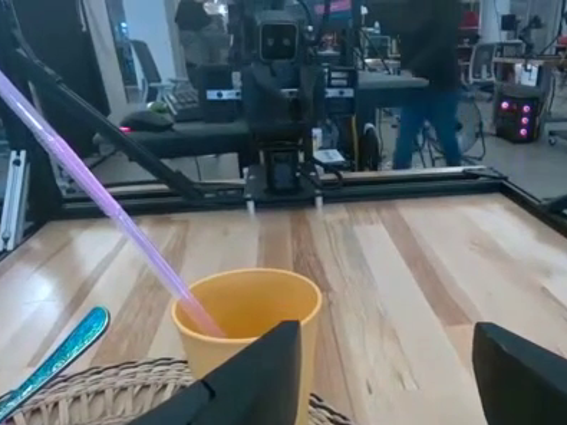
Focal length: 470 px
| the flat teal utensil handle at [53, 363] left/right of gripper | left |
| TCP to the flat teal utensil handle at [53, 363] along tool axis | 9.9 cm |
